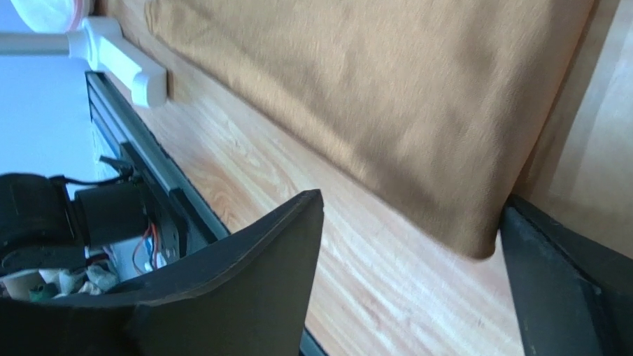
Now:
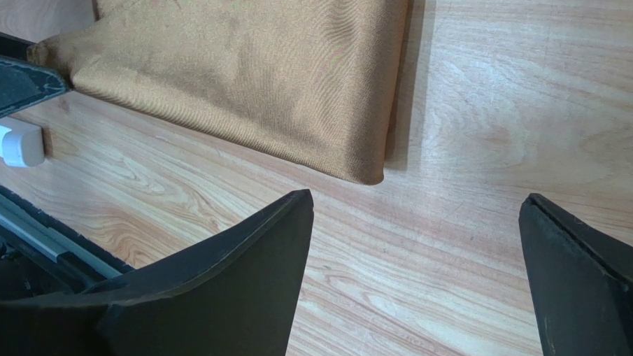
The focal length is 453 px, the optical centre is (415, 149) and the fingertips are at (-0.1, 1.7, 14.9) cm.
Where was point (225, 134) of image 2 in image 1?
[318, 148]
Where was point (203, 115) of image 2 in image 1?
[297, 119]
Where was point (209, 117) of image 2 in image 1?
[303, 124]
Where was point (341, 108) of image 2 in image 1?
[461, 164]
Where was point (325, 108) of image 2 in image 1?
[439, 153]
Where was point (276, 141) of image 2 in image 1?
[373, 177]
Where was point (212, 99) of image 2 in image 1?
[308, 102]
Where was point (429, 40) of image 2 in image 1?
[601, 90]
